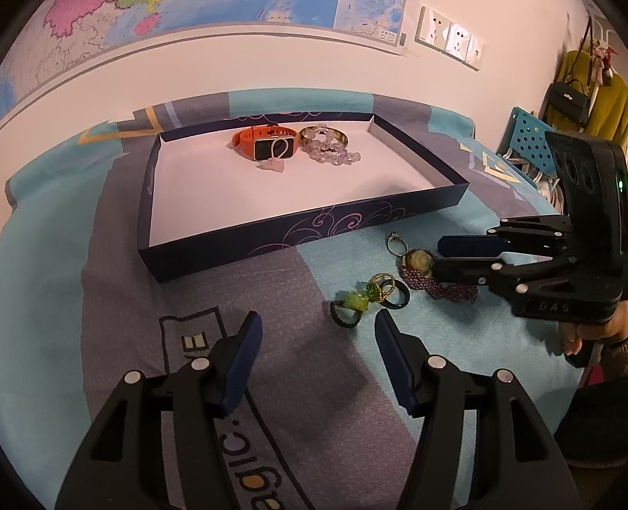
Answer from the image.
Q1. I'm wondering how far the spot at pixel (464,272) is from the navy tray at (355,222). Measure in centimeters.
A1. Approximately 8.7 centimeters.

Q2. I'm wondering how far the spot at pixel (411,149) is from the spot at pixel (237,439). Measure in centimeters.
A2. Approximately 33.5 centimeters.

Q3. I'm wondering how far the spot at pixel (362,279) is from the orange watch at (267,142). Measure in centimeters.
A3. Approximately 16.1 centimeters.

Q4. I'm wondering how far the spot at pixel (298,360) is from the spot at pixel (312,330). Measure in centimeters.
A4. Approximately 2.0 centimeters.

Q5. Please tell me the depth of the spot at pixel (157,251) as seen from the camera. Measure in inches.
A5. Approximately 4.6 inches.

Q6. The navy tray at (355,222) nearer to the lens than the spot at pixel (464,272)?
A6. No.

